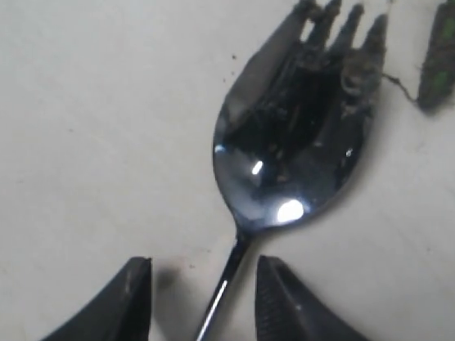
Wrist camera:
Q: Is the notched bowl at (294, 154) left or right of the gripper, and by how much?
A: 0.9 in to the right
